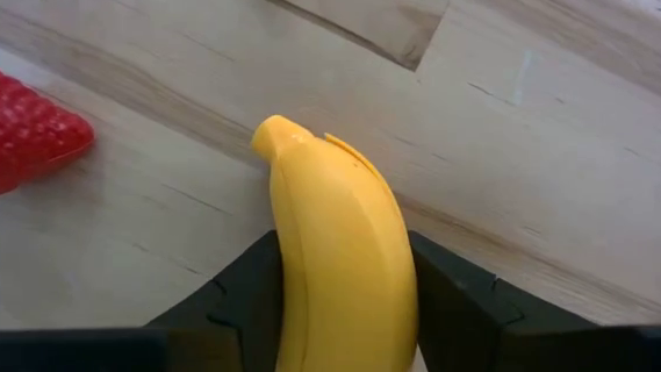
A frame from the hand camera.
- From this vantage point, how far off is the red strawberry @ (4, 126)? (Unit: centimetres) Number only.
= 8.2
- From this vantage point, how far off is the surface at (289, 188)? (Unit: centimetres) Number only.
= 8.5
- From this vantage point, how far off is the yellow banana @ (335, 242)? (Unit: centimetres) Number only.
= 8.0
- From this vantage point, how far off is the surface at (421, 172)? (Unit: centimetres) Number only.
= 11.2
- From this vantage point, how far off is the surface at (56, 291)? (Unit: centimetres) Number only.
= 11.1
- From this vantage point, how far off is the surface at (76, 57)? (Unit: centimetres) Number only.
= 10.3
